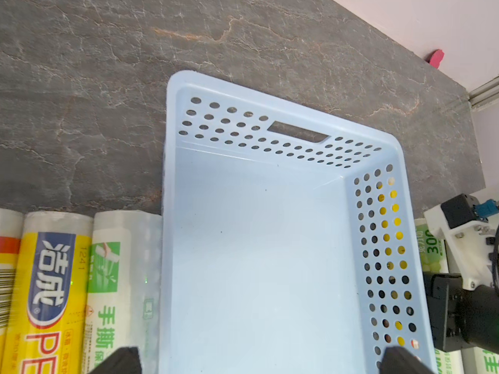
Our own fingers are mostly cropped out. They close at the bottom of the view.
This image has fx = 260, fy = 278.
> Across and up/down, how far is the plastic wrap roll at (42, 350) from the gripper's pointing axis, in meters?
0.125 m left, 0.047 m down
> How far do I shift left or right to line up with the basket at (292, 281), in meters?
0.041 m right
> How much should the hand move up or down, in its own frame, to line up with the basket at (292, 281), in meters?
0.101 m down
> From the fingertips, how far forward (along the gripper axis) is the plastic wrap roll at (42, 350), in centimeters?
approx. 3.8 cm
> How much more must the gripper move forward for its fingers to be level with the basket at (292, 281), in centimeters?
approx. 16.0 cm
